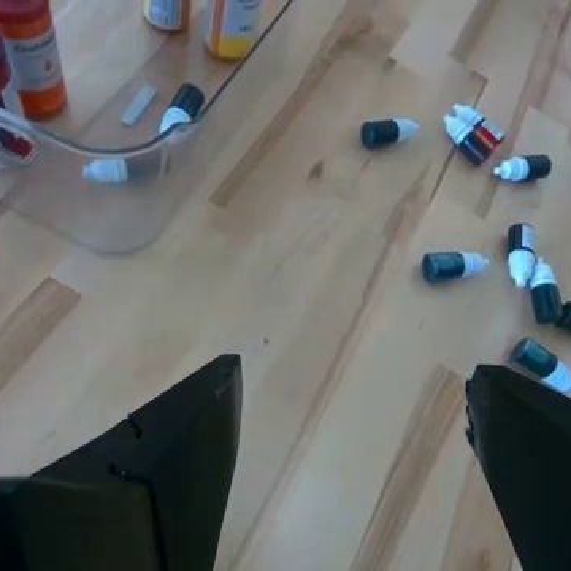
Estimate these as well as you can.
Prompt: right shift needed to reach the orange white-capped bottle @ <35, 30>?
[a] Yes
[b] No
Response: [b] No

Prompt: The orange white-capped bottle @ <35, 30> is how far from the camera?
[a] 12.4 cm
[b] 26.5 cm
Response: [b] 26.5 cm

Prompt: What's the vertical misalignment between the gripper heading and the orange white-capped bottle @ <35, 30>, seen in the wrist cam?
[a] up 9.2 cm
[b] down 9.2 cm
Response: [a] up 9.2 cm

